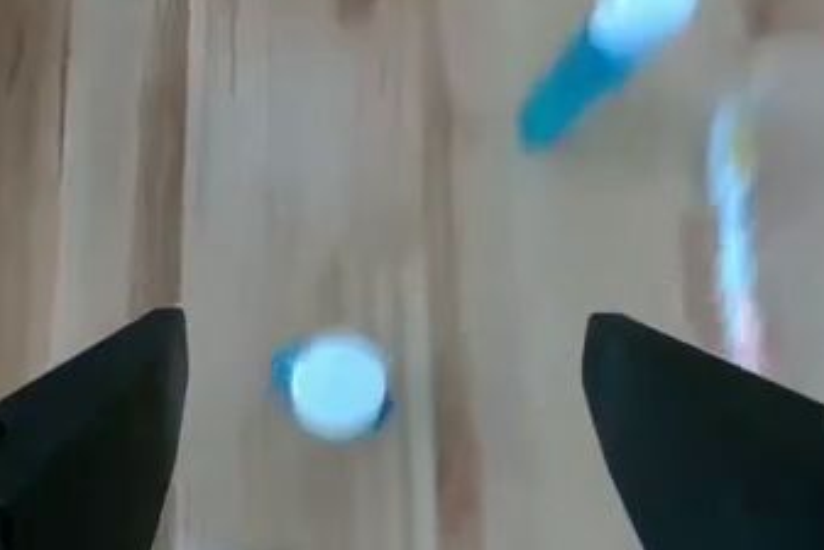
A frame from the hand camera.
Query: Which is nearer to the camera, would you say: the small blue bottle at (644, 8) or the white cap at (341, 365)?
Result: the white cap
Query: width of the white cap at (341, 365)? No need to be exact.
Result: about 0.02 metres
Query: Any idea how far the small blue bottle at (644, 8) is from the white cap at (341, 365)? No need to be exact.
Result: about 0.13 metres
